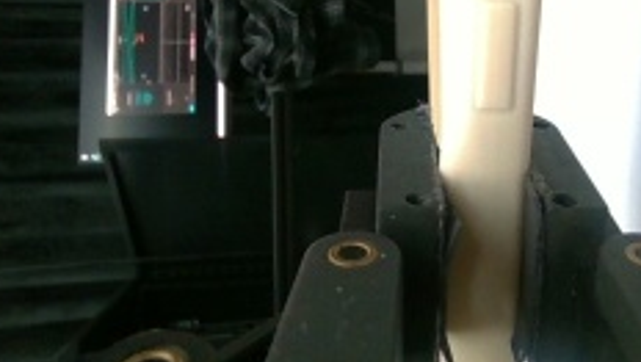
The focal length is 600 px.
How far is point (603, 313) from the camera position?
0.066 meters

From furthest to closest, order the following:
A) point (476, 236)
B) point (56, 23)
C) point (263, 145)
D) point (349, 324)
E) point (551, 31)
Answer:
point (56, 23) → point (263, 145) → point (551, 31) → point (476, 236) → point (349, 324)

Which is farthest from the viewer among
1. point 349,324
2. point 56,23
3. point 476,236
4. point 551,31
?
point 56,23

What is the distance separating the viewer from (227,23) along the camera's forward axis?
106.4cm

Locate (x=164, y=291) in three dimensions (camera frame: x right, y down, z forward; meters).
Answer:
(-0.396, 0.282, 1.675)

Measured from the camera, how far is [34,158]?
1.924 m

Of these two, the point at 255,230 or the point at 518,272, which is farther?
the point at 255,230

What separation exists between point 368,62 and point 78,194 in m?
1.157

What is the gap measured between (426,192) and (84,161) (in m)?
1.646

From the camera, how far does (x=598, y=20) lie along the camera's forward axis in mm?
219

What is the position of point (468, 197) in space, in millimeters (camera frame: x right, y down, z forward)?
(20, 2, 81)

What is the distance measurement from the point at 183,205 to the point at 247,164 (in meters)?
0.186

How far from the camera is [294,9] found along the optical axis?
39.34 inches

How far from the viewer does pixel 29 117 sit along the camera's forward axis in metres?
1.916

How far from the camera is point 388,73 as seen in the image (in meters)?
1.577

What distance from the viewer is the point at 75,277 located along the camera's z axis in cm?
194.3

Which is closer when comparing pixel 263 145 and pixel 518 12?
pixel 518 12

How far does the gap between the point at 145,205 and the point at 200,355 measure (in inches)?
60.58

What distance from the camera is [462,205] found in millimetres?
81

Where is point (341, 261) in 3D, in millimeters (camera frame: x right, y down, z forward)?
(3, 9, 73)

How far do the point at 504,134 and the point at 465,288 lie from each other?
2.3 cm

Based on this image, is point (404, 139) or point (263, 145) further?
point (263, 145)

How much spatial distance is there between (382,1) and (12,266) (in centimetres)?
133.8
